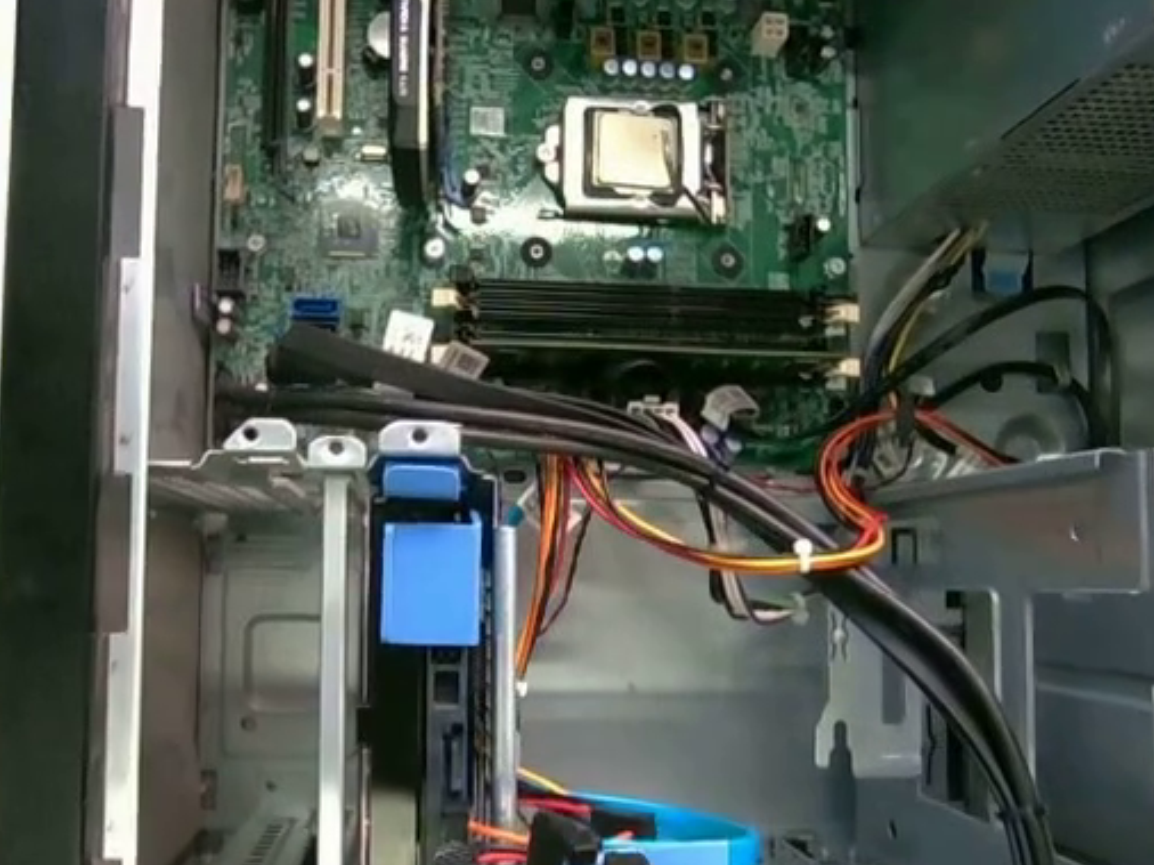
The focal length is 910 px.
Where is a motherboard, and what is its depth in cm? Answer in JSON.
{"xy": [559, 179], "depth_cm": 34.2}
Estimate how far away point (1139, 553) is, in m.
0.209
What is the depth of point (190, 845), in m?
0.305
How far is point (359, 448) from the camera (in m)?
0.193
